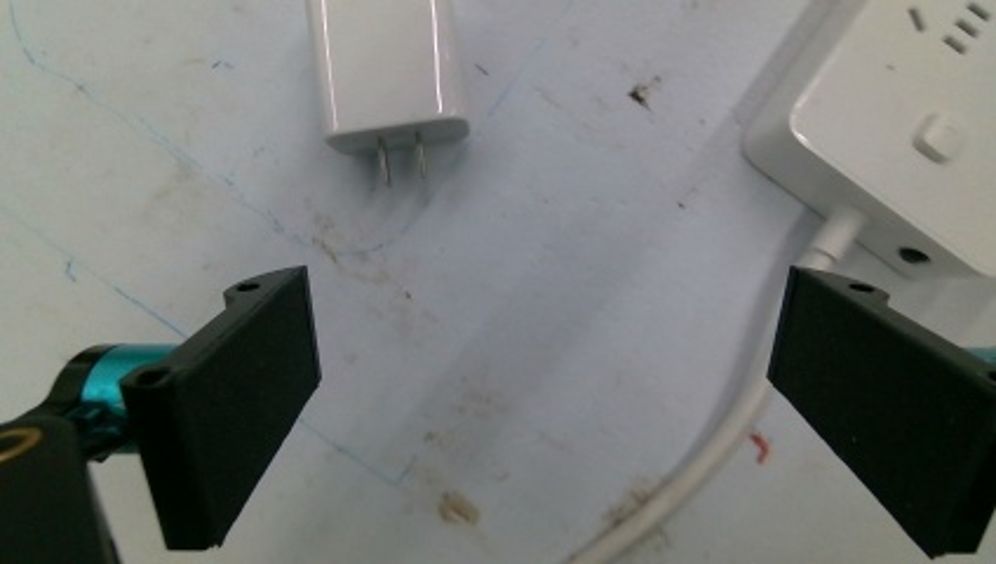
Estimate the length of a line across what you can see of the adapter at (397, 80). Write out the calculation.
Actual size ≈ 4.4 cm
Edge pixels: (320, 91), (459, 72)
Apparent size = √((459 - 320)² + (91 - 72)²) = 140 px
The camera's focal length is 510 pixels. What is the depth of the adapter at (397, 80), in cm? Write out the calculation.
Depth = focal length × actual size / apparent size = 510 × 4.4 / 140 = 16.0 cm
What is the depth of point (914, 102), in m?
0.16
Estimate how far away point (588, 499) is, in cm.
18.5
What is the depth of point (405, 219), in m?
0.18
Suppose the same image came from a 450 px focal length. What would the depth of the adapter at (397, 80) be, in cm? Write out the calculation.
Depth = focal length × actual size / apparent size = 450 × 4.4 / 140 = 14.1 cm
